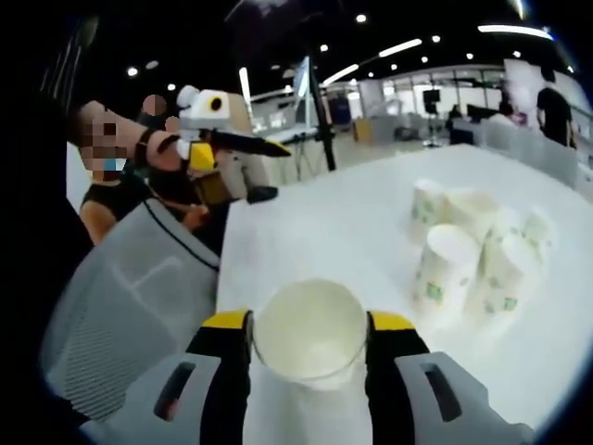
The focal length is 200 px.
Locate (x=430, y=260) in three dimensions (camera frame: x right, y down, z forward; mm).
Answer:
(101, 28, 136)

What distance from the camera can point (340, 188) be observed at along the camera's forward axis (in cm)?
50.8

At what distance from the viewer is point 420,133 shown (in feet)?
12.959

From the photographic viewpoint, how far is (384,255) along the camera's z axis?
25.8cm

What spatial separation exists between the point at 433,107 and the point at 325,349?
4980 mm

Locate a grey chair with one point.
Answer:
[130,297]

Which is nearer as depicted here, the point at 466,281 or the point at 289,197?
the point at 466,281

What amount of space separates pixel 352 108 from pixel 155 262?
213.09 inches

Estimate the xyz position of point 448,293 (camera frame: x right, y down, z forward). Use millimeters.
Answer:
(120, 57, 127)

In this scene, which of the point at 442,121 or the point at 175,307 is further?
the point at 442,121

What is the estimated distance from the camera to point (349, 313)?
102 millimetres

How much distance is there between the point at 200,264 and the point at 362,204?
0.336 m

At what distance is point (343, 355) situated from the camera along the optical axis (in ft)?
0.263

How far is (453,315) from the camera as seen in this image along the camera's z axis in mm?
145

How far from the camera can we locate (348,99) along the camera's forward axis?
4.310m

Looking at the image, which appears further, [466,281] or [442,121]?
[442,121]

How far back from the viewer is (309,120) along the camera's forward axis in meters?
0.538

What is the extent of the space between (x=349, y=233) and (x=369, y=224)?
0.133ft
